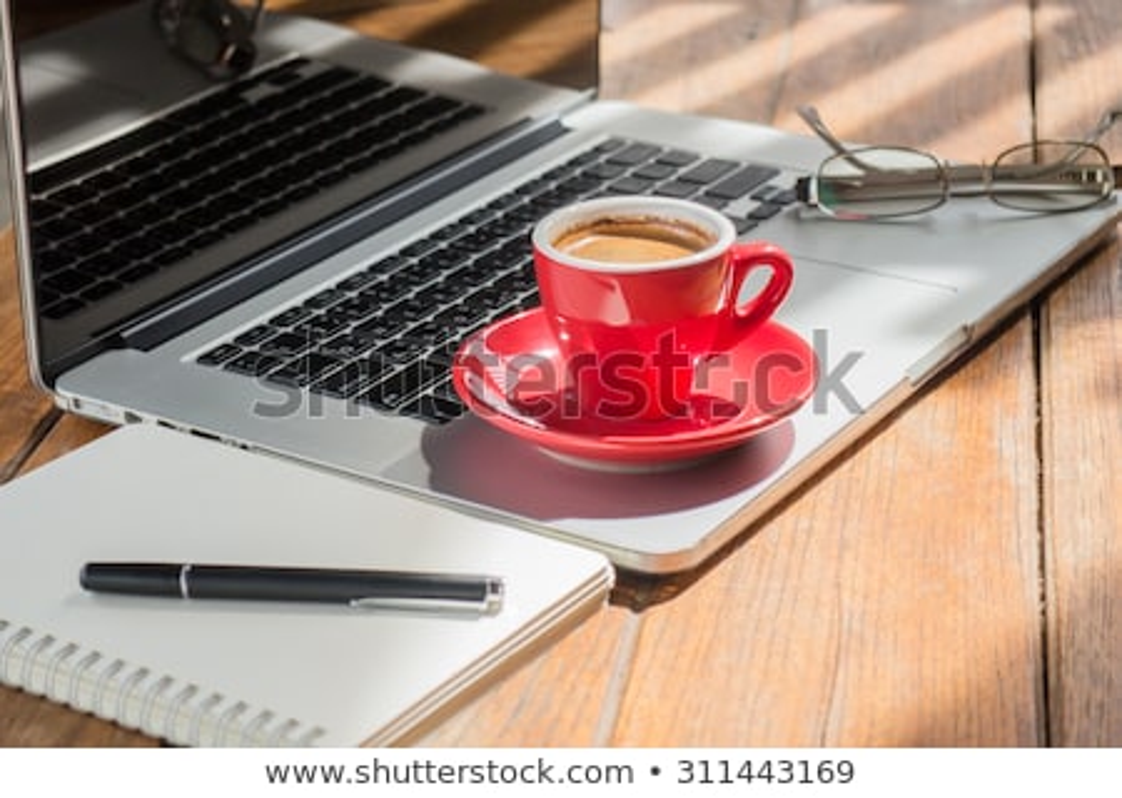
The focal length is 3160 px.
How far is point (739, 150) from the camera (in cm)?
135.9
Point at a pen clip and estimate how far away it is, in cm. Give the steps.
Position in the image: (432, 604)
Edges: (350, 602), (499, 607)
Size in the image = sqrt((499 - 350)**2 + (607 - 602)**2) = 149 px
Actual size ~ 4.7 cm
Depth = focal length * actual size / size in the image = 3160 * 4.7 / 149 = 99.7 cm
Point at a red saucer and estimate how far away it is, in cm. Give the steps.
Position in the image: (554, 420)
Edges: (457, 392), (809, 397)
Size in the image = sqrt((809 - 457)**2 + (397 - 392)**2) = 352 px
Actual size ~ 12.2 cm
Depth = focal length * actual size / size in the image = 3160 * 12.2 / 352 = 109.5 cm
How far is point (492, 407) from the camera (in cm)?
107.6
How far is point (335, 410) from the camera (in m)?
1.110
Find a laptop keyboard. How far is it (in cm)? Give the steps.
Position in the image: (467, 280)
Edges: (208, 365), (776, 170)
Size in the image = sqrt((776 - 208)**2 + (365 - 170)**2) = 601 px
Actual size ~ 22.7 cm
Depth = focal length * actual size / size in the image = 3160 * 22.7 / 601 = 119.4 cm
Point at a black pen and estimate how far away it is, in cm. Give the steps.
Position in the image: (302, 587)
Edges: (78, 577), (502, 592)
Size in the image = sqrt((502 - 78)**2 + (592 - 577)**2) = 424 px
Actual size ~ 13.3 cm
Depth = focal length * actual size / size in the image = 3160 * 13.3 / 424 = 99.1 cm
